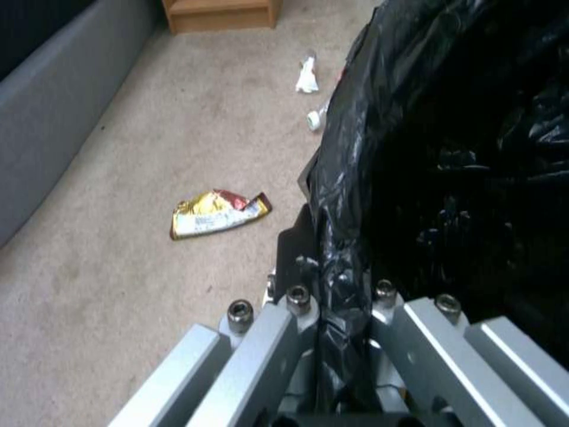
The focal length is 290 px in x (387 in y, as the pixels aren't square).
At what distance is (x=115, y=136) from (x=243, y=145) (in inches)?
15.17

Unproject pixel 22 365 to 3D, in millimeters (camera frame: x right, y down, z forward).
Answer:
(-443, 186, 496)

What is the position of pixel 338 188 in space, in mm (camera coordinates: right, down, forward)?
(22, -9, 113)

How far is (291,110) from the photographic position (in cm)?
76.8

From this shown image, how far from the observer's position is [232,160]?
2.289 ft

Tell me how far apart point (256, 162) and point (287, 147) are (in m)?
0.078

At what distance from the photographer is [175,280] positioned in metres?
0.545

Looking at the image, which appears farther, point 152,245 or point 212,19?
point 212,19

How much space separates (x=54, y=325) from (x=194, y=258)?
26.2 centimetres

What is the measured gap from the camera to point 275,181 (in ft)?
2.113

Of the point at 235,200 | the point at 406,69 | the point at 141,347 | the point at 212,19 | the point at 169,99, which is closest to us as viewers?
the point at 406,69

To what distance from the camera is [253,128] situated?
0.753 metres

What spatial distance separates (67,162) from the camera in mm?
756

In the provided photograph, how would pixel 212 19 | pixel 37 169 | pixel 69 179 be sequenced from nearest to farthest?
pixel 37 169 → pixel 69 179 → pixel 212 19

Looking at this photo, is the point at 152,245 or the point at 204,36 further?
the point at 204,36

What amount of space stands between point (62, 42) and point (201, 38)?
18.03 inches

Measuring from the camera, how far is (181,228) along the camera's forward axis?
0.585 meters

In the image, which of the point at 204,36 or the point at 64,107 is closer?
the point at 64,107

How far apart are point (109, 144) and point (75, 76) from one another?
0.146 m

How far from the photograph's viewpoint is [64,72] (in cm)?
71.5

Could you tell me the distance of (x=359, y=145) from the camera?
0.362 feet

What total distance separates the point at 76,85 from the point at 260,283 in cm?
65.1

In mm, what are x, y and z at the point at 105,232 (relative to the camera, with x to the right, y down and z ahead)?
(-384, 23, 629)
